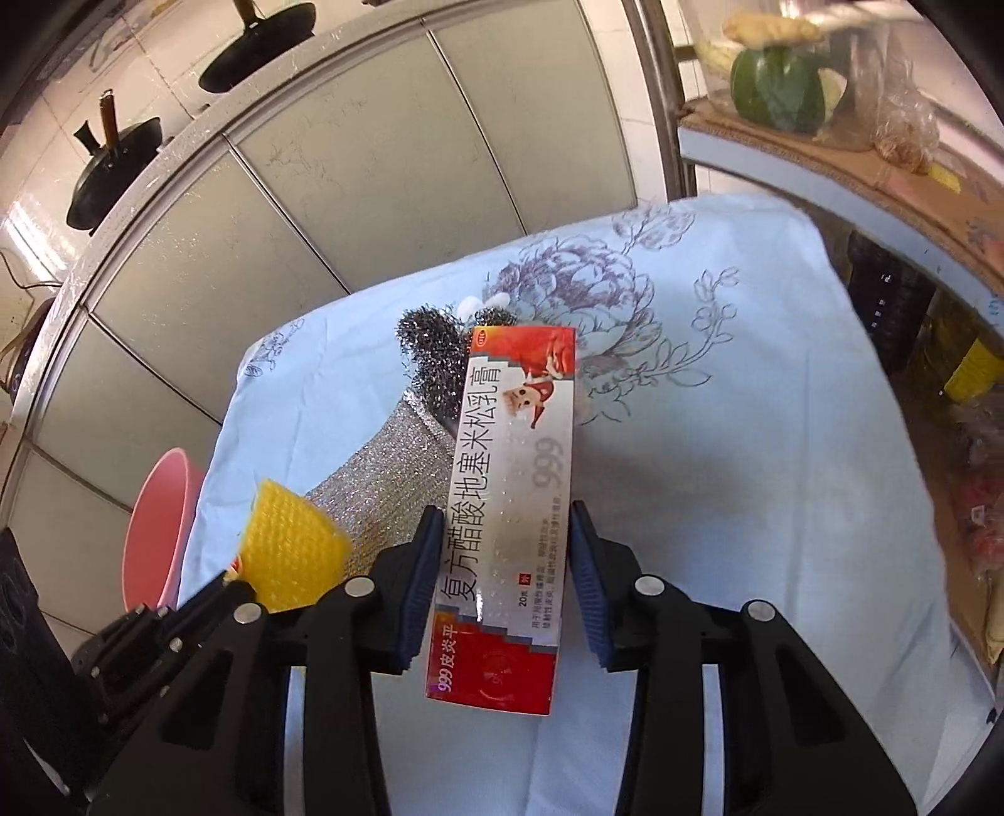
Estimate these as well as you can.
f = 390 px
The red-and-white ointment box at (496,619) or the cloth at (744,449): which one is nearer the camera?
Looks like the red-and-white ointment box.
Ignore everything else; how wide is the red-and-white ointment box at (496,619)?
I'd estimate 3.8 cm.
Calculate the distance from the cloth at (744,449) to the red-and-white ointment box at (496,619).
roughly 12.8 cm
